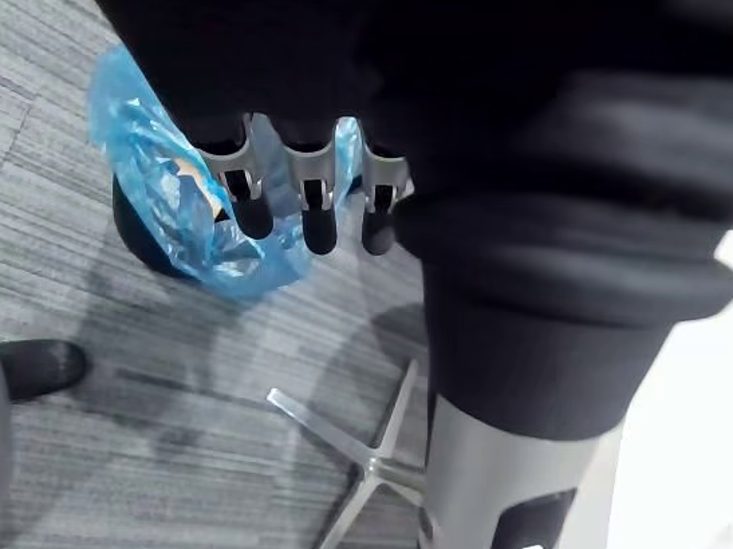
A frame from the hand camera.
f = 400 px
[request] The spot at x=312, y=344 is how far from the spot at x=161, y=30 (inches)? Round it.
[reply] around 26 in
[request] The spot at x=235, y=367 is how far from the spot at x=150, y=347 (inches)? Round it.
[reply] around 5 in
[request] The spot at x=119, y=442 is how far from the spot at x=598, y=368 (inches)? Round it.
[reply] around 25 in
